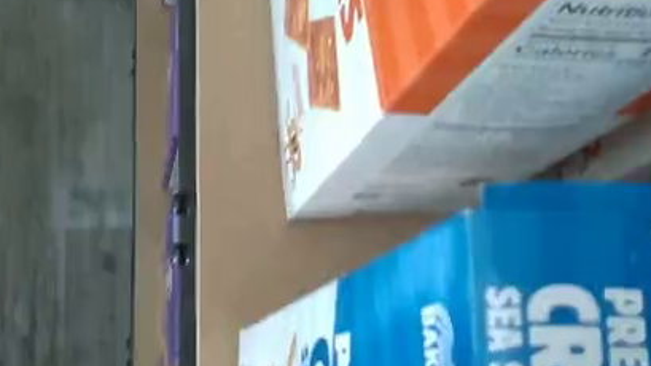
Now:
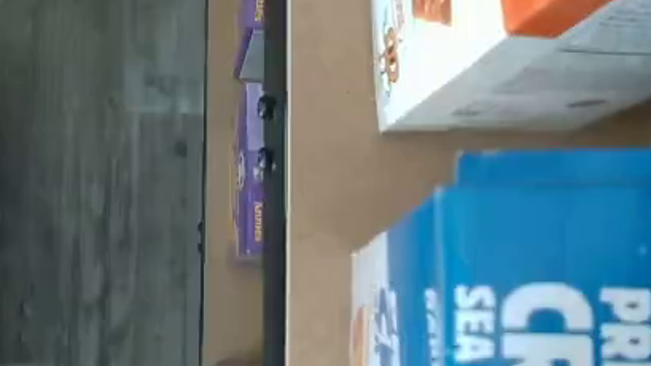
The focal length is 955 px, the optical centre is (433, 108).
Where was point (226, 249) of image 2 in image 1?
[155, 362]
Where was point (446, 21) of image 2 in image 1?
[336, 107]
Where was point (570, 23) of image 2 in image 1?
[437, 99]
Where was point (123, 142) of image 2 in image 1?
[49, 259]
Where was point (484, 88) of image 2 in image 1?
[376, 168]
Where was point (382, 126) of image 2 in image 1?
[290, 214]
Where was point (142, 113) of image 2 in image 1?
[69, 229]
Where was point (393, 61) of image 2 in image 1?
[296, 150]
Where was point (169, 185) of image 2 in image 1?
[97, 300]
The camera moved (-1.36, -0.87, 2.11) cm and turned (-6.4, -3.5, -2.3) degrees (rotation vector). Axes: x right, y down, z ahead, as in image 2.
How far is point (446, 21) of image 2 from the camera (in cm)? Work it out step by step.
Match in image 1: (336, 107)
Lens distortion: small
Without the rotation = (336, 107) rotated by (6.4, 3.5, 2.3) degrees = (397, -3)
Disparity in x = 397 - 446 = -49 px
Pixels from centre = 397 - 433 = -36 px
Depth = (focal length * move right - pixels from centre * move ahead) / disparity = (955 * (-1.36) - (-36) * 2.11) / (-49) = (-1298.8 - (-75.96)) / (-49) = -1222.84 / (-49) = 25.0 cm
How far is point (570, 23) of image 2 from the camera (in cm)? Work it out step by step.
Match in image 1: (437, 99)
Lens distortion: small
Without the rotation = (437, 99) rotated by (6.4, 3.5, 2.3) degrees = (498, -7)
Disparity in x = 498 - 570 = -72 px
Pixels from centre = 498 - 433 = 65 px
Depth = (focal length * move right - pixels from centre * move ahead) / disparity = (955 * (-1.36) - 65 * 2.11) / (-72) = (-1298.8 - 137.15) / (-72) = -1435.95 / (-72) = 19.9 cm
